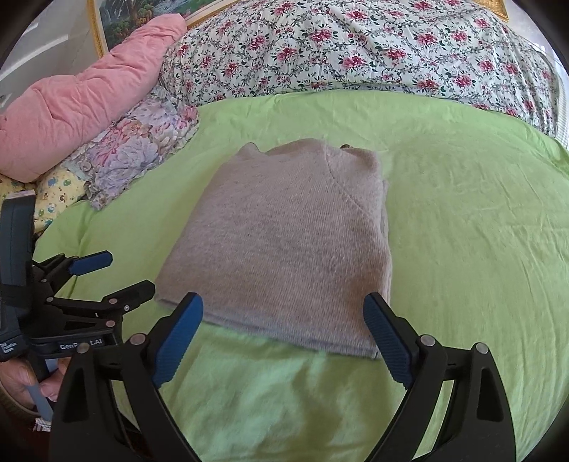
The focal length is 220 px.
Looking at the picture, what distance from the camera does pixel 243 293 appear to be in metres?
0.18

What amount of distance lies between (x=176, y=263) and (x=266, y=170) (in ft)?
0.52

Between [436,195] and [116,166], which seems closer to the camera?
[436,195]

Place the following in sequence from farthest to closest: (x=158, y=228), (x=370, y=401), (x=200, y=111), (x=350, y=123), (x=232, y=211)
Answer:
(x=200, y=111) > (x=350, y=123) > (x=158, y=228) > (x=232, y=211) > (x=370, y=401)

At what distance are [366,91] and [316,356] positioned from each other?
56.1 cm

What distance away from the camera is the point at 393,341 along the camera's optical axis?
7.5cm

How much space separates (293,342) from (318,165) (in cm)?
20.7

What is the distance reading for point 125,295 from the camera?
5.43 inches

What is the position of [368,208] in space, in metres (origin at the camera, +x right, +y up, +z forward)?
(0.089, 0.026, 0.211)

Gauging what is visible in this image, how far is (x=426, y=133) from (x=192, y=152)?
618mm

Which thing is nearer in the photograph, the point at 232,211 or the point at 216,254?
the point at 216,254

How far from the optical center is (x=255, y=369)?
160mm

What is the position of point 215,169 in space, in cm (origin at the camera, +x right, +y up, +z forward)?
(-15.1, 14.5, 46.2)

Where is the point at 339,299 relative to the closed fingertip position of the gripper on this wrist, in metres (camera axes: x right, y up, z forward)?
(0.044, -0.016, 0.035)

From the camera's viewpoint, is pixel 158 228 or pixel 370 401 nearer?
pixel 370 401

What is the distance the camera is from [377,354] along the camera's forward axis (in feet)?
0.46

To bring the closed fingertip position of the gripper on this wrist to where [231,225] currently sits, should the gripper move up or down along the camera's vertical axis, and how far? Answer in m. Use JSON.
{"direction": "up", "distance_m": 0.045}

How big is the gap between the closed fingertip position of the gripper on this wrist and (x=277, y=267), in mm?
65

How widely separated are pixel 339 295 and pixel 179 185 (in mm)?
442

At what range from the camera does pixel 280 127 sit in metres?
0.51

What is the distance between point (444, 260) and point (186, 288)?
0.863 feet

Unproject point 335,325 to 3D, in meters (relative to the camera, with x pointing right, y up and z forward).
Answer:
(0.040, -0.070, 0.152)

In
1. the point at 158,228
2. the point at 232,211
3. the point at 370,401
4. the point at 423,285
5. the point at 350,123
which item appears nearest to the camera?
the point at 370,401

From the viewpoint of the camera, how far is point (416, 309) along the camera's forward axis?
157 mm

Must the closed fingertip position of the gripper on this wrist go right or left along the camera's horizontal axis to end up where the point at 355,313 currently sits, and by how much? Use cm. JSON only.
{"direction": "right", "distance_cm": 5.5}

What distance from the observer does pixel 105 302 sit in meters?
0.13

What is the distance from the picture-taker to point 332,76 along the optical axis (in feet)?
1.41
